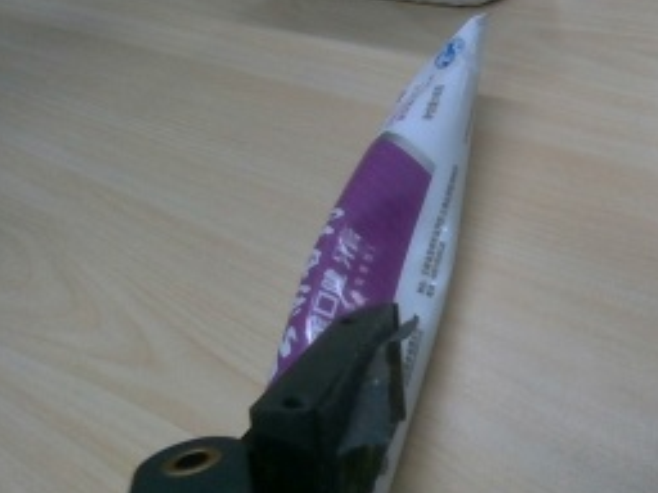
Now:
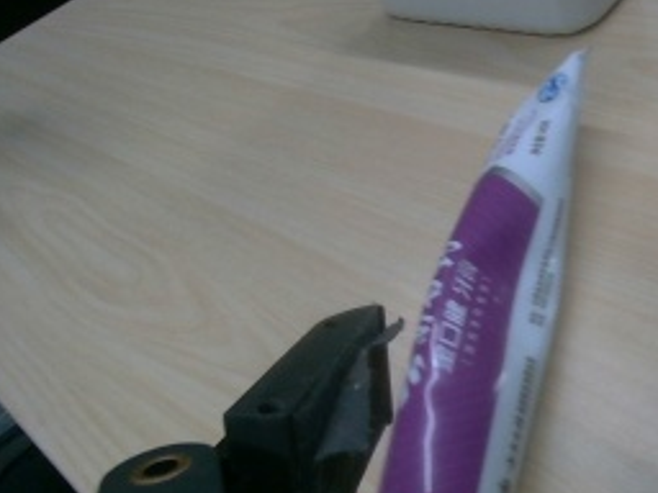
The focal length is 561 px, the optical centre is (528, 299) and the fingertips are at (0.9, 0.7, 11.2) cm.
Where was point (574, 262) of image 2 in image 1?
[467, 231]
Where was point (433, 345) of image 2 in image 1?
[308, 316]
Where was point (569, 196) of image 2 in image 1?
[463, 163]
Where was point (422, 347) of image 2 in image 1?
[296, 319]
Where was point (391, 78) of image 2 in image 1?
[291, 48]
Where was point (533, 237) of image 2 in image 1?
[423, 205]
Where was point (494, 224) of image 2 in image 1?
[382, 192]
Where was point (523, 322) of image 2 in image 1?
[410, 292]
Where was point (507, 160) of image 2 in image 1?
[399, 126]
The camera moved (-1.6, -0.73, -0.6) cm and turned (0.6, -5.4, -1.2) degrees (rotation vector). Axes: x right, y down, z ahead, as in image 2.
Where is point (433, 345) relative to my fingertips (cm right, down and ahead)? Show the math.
Match in image 1: (308, 316)
Lens distortion: small
Corrected for the turn = (308, 316) rotated by (-0.6, 5.4, 1.2) degrees = (367, 317)
Shift in x = 367 − 433 = -66 px
Pixels from centre = 367 − 528 = -161 px
Depth = (focal length × move right − pixels from centre × move ahead) ÷ shift = (561 × (-1.6) − (-161) × (-0.6)) ÷ (-66) = (-897.6 − 96.6) ÷ (-66) = -994.2 ÷ (-66) = 15.1 cm
Right of the camera = (x − centre x) × depth ÷ focal length = (433 − 528) × 15.1 ÷ 561 = -2.6 cm
Down from the camera = (y − centre y) × depth ÷ focal length = (345 − 299) × 15.1 ÷ 561 = 1.2 cm
From the fingertips = (right, down, depth) − fingertips = (-2.6, 1.2, 15.1) − (0.9, 0.7, 11.2) = (-3.5, 0.5, 3.9) cm
Between the fingers? no
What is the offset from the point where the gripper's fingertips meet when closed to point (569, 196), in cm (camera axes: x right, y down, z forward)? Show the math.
Match in image 1: (463, 163)
Lens distortion: small
Corrected for the turn = (463, 163) rotated by (-0.6, 5.4, 1.2) degrees = (519, 169)
Shift in x = 519 − 569 = -50 px
Pixels from centre = 519 − 528 = -9 px
Depth = (focal length × move right − pixels from centre × move ahead) ÷ shift = (561 × (-1.6) − (-9) × (-0.6)) ÷ (-50) = (-897.6 − 5.4) ÷ (-50) = -903 ÷ (-50) = 18.1 cm
Right of the camera = (x − centre x) × depth ÷ focal length = (569 − 528) × 18.1 ÷ 561 = 1.3 cm
Down from the camera = (y − centre y) × depth ÷ focal length = (196 − 299) × 18.1 ÷ 561 = -3.3 cm
From the fingertips = (right, down, depth) − fingertips = (1.3, -3.3, 18.1) − (0.9, 0.7, 11.2) = (0.4, -4.0, 6.9) cm
Between the fingers? no
